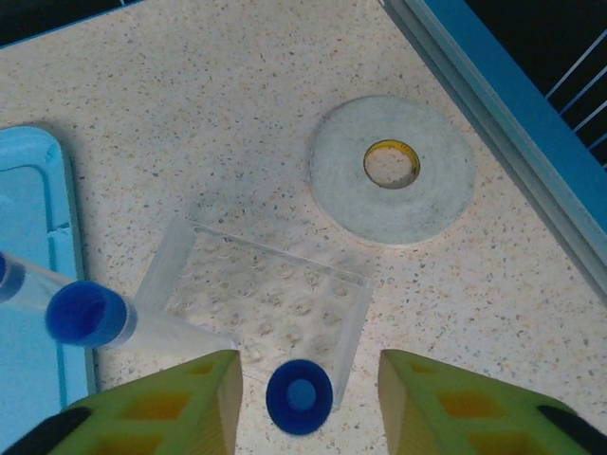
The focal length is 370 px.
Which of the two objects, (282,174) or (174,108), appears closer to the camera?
(282,174)

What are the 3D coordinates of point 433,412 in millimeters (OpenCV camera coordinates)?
(21, 30, 61)

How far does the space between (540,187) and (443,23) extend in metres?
0.20

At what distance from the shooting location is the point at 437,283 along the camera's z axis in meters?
0.25

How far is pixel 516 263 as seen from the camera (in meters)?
0.26

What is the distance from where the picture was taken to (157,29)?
1.095 feet

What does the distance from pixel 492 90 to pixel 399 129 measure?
0.11m

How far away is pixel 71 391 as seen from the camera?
0.23m

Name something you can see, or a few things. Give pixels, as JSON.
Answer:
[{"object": "clear tray", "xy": [256, 299]}, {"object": "blue-capped tube", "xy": [300, 398]}]

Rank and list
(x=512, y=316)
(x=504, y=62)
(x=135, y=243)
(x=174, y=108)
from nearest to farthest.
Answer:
1. (x=512, y=316)
2. (x=135, y=243)
3. (x=174, y=108)
4. (x=504, y=62)

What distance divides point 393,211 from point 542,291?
11.4cm

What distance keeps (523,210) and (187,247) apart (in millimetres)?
244

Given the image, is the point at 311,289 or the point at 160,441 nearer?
the point at 160,441

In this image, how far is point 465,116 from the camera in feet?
1.02

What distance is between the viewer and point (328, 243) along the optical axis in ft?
0.86

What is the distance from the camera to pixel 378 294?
0.25 m

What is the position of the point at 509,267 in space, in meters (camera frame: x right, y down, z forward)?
(0.142, 0.025, 0.255)

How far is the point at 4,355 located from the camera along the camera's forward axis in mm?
236
